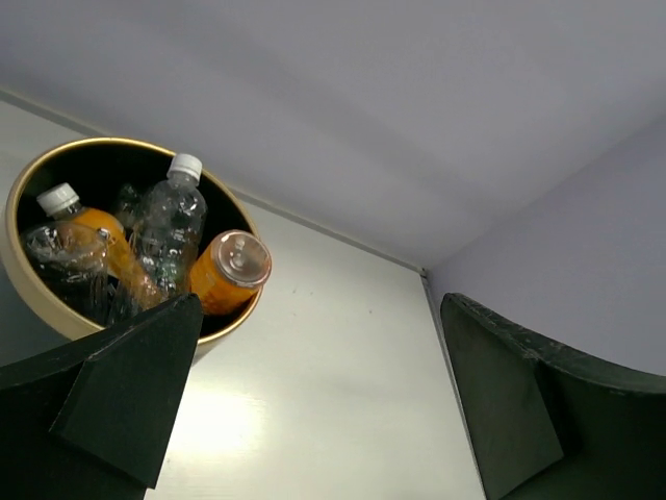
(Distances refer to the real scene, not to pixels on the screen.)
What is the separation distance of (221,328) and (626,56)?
84.5 centimetres

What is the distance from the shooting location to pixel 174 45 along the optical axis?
623mm

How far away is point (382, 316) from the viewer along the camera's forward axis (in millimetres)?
942

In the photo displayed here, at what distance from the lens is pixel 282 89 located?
0.70m

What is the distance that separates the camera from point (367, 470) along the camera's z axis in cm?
69.3

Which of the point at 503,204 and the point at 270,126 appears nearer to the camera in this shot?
the point at 270,126

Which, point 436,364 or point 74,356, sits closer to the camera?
point 74,356

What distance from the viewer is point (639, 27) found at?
2.261ft

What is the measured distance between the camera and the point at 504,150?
0.88 m

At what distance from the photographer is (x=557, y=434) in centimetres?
7.3

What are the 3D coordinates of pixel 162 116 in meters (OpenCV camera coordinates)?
(-0.307, -0.247, 0.717)

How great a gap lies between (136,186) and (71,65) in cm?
35.6

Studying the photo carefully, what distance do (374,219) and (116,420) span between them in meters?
0.94

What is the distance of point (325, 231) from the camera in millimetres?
974

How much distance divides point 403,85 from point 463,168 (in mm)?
268

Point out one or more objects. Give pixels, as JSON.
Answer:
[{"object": "clear cap", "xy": [226, 273]}]

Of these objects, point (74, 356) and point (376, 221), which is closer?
point (74, 356)

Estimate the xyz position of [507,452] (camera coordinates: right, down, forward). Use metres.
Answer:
(0.041, 0.047, 0.096)
